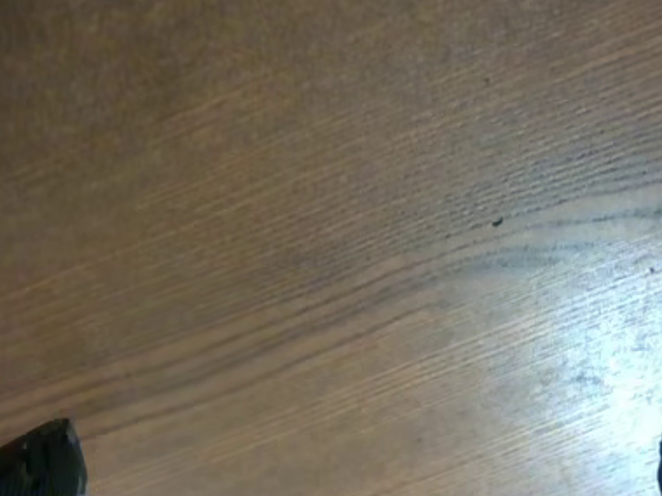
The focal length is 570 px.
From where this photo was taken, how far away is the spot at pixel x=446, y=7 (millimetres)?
190
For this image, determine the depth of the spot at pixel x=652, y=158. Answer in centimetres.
20.8
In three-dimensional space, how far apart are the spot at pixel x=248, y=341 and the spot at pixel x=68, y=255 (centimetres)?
7.3
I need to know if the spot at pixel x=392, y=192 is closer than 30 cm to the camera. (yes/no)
yes
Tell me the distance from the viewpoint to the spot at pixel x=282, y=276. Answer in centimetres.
21.6
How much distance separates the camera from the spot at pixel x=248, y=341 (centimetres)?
22.3
